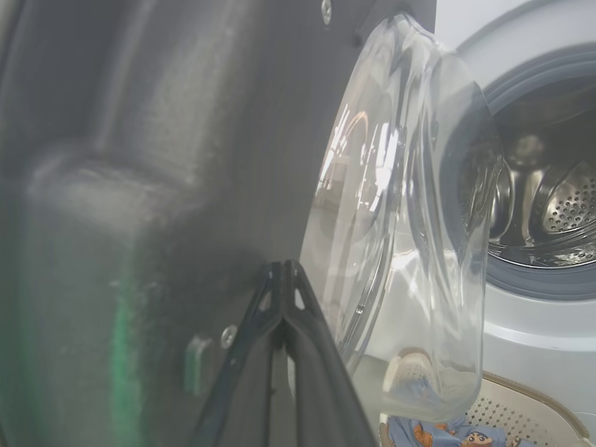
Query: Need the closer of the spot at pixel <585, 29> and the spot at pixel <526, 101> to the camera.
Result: The spot at pixel <585, 29>
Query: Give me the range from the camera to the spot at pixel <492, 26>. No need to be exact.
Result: 34 centimetres
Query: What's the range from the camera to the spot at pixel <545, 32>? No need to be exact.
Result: 32 centimetres
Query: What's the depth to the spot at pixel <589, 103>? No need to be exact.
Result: 34 centimetres
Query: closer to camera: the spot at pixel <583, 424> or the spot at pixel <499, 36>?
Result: The spot at pixel <499, 36>
